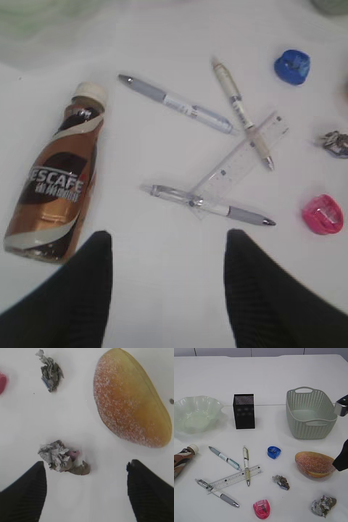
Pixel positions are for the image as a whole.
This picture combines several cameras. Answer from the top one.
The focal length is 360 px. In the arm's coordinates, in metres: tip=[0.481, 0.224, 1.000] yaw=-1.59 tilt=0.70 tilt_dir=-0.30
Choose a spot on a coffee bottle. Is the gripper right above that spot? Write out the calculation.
Coffee bottle: pixel (57, 192)
Spot straight below the gripper: (108, 267)
Offset right in the image ≈ -0.050 m
Offset up in the image ≈ 0.056 m
Image right, in the arm's axes = (cos(yaw), sin(yaw)) = (cos(-1.59), sin(-1.59)) = (-0.019, -1.000)
Image up, in the arm's axes = (-sin(yaw), cos(yaw)) = (1.000, -0.019)
Move = offset right · image right + offset up · image up = -0.050 · (-0.019, -1.000) + 0.056 · (1.000, -0.019) = (0.057, 0.049) m
Target = tip + move = (0.481, 0.224) + (0.057, 0.049) = (0.538, 0.273) m
Distance to move = √(0.057² + 0.049²) = 0.075 m
Lined up (within 0.02 m)? 0.075 ≥ 0.02, so no
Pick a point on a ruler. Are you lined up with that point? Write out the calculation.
Ruler: pixel (241, 162)
Spot straight below the gripper: (108, 267)
Offset right in the image ≈ 0.137 m
Offset up in the image ≈ 0.111 m
Image right, in the arm's axes = (cos(yaw), sin(yaw)) = (cos(-1.59), sin(-1.59)) = (-0.019, -1.000)
Image up, in the arm's axes = (-sin(yaw), cos(yaw)) = (1.000, -0.019)
Move = offset right · image right + offset up · image up = 0.137 · (-0.019, -1.000) + 0.111 · (1.000, -0.019) = (0.108, -0.139) m
Target = tip + move = (0.481, 0.224) + (0.108, -0.139) = (0.589, 0.085) m
Distance to move = √(0.108² + (-0.139)²) = 0.176 m
Lined up (within 0.02 m)? 0.176 ≥ 0.02, so no
